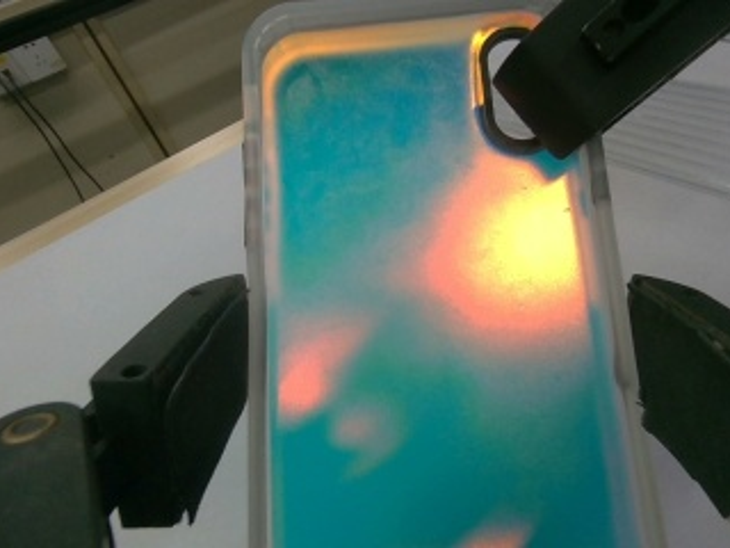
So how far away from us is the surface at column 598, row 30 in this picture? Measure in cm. 8.7 cm
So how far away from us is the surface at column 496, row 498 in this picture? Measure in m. 0.077 m
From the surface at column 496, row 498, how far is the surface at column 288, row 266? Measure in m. 0.052 m
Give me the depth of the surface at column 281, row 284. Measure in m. 0.089 m
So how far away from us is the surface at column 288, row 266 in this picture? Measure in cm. 9.0 cm
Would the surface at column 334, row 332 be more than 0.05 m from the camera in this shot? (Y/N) Y
